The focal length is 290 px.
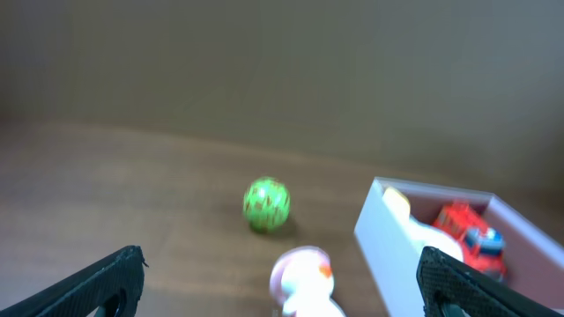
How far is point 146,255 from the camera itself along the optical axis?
1.050 feet

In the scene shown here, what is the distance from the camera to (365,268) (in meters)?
0.366

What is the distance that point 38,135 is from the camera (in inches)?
20.20

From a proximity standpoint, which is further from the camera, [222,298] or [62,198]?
[62,198]

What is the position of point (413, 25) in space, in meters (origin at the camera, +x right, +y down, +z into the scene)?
(0.249, -0.255, 0.539)

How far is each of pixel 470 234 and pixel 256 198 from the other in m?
0.278

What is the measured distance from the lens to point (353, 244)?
405 mm

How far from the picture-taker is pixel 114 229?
13.61 inches

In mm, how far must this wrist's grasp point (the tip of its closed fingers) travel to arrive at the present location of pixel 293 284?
205

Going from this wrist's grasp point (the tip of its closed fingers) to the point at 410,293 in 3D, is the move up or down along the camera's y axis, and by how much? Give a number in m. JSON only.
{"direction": "down", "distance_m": 0.099}

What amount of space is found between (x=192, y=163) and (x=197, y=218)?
159 mm

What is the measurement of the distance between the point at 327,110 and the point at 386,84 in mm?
132

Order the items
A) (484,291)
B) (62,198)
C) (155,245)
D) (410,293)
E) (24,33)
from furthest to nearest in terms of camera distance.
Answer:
(24,33) > (62,198) > (155,245) > (410,293) > (484,291)

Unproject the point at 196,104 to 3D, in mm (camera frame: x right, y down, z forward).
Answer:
(-178, -113, 589)

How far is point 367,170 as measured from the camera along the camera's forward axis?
2.116 feet

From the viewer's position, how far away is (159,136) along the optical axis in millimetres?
600

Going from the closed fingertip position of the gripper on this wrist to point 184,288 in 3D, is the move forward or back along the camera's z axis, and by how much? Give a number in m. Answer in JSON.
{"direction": "forward", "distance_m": 0.197}

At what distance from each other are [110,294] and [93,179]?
424mm

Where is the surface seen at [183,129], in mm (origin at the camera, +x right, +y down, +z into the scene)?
(-212, -63, 613)

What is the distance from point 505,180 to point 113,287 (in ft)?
2.937

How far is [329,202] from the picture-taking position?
492mm

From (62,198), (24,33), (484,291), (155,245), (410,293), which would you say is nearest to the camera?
(484,291)

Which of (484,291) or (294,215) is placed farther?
(294,215)

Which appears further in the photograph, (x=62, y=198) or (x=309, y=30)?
(x=309, y=30)

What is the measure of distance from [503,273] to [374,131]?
1.182ft

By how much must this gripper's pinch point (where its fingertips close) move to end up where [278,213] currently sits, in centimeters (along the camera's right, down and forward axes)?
(-0.5, 3.6, 27.2)

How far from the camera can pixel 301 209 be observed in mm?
460
